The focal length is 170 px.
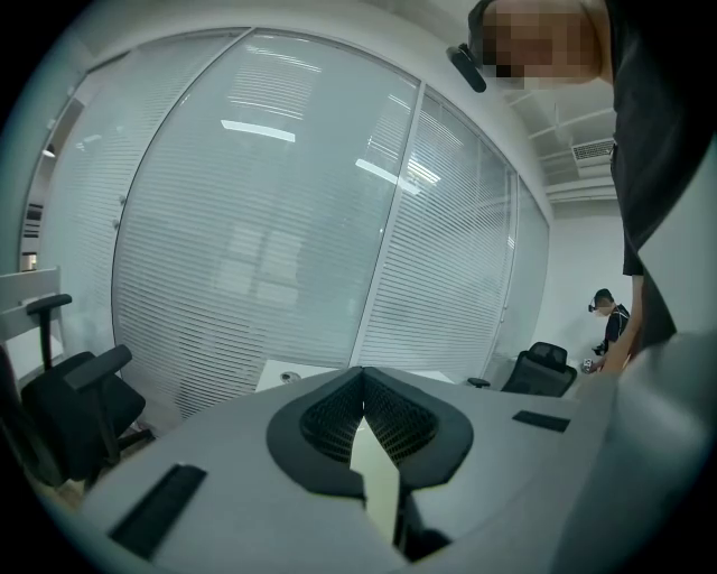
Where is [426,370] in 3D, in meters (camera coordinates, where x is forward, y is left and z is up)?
(0.784, -0.341, -0.433)

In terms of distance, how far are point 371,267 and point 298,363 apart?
449 mm

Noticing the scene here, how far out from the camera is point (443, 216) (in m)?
0.71

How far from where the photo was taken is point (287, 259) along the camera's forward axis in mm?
524

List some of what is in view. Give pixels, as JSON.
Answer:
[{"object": "board", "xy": [379, 489]}]

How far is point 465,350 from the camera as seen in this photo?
885 millimetres

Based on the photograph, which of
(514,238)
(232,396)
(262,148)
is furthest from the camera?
(514,238)

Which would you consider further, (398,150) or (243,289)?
(398,150)

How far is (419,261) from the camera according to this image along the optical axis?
691mm

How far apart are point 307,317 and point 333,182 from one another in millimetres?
487

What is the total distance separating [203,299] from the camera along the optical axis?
0.44 meters

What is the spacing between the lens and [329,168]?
1.725 ft

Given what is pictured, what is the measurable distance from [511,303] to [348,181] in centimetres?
137.0

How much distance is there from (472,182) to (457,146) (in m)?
0.22

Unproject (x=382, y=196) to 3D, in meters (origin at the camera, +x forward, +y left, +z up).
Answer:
(0.602, -0.087, 0.345)

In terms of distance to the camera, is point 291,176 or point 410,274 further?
point 410,274

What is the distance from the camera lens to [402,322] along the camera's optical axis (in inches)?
27.53

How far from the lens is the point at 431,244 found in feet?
2.31
